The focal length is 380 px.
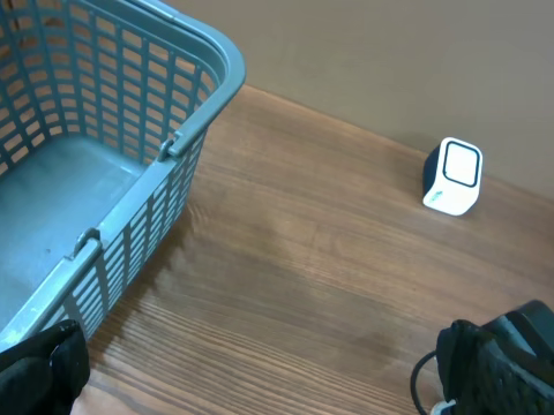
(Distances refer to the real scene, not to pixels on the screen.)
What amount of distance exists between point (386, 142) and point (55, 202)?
63.4 cm

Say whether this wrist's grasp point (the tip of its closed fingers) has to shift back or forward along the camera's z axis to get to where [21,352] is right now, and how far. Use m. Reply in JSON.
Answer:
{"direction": "back", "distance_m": 0.022}

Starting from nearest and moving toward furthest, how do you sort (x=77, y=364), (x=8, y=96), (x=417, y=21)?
1. (x=77, y=364)
2. (x=8, y=96)
3. (x=417, y=21)

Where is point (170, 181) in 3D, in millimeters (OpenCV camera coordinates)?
(-96, -23, 334)

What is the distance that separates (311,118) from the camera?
0.792 meters

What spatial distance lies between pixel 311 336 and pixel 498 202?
53.2 cm

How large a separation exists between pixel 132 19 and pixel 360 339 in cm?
50.8

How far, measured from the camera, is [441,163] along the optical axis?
705mm

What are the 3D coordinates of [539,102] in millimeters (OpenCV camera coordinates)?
(476, -192, 683)

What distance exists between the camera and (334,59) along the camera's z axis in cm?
71.2

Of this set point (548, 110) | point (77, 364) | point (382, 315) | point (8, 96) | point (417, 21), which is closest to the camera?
point (77, 364)

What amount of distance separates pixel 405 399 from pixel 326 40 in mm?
603

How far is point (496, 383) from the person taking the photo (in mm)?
78

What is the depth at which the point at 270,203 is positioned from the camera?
2.109ft

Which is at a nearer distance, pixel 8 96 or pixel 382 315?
pixel 8 96

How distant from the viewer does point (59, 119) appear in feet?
1.865

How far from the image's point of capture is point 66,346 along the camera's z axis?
86 mm

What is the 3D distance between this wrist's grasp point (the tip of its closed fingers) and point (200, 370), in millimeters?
422

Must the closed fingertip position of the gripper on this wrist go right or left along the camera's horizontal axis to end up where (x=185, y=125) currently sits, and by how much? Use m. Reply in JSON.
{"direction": "left", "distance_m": 0.072}

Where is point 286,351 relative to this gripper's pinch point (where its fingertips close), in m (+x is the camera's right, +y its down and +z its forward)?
(0.016, 0.162, 0.415)

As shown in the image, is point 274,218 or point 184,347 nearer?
point 184,347

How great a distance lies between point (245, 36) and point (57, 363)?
0.729m

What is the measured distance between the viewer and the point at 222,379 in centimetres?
47.0

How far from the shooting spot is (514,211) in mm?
793

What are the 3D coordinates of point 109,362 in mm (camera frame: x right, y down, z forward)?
(-204, 189, 448)

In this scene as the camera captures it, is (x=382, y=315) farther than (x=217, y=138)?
No

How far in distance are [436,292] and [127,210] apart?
21.35 inches
